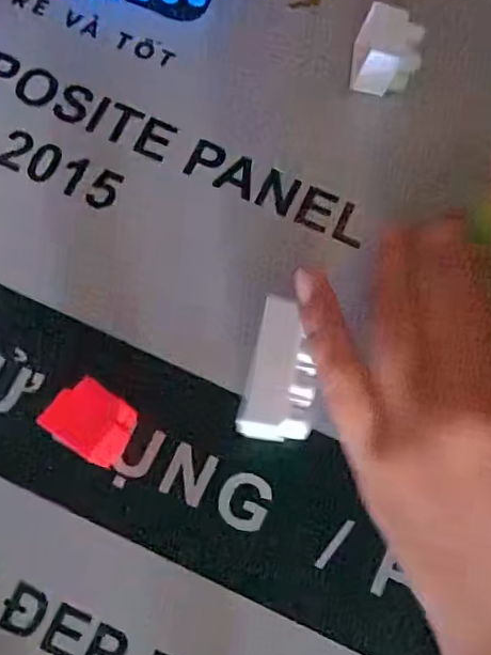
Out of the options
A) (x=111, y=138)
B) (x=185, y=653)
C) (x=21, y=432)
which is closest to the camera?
(x=185, y=653)

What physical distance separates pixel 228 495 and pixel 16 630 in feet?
0.235

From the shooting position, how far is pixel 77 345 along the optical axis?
0.199m

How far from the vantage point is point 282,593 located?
0.570 feet

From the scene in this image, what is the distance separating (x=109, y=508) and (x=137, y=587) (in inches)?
0.97

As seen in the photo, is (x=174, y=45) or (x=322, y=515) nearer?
(x=322, y=515)

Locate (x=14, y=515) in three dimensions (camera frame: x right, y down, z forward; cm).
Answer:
(-6.9, 5.7, 18.4)

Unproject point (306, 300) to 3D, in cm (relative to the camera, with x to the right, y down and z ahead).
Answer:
(1.8, -0.7, 17.2)

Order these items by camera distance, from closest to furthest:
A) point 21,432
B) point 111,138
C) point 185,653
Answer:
1. point 185,653
2. point 21,432
3. point 111,138

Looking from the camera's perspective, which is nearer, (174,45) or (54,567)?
(54,567)

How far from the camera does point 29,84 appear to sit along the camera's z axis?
22.7 cm

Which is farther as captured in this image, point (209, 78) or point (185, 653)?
point (209, 78)

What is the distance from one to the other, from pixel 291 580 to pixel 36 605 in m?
0.075

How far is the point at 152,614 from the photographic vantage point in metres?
0.174

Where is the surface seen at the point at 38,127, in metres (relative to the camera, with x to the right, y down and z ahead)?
(-0.070, -0.068, 0.222)

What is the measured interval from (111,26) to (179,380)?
5.23 inches

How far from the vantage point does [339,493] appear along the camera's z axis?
0.591ft

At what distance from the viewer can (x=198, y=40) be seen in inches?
8.99

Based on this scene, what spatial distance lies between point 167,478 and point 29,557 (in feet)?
0.150

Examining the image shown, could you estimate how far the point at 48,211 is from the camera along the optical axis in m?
0.213

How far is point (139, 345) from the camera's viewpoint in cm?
19.8

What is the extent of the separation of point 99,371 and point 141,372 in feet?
0.043

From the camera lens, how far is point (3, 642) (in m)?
0.173
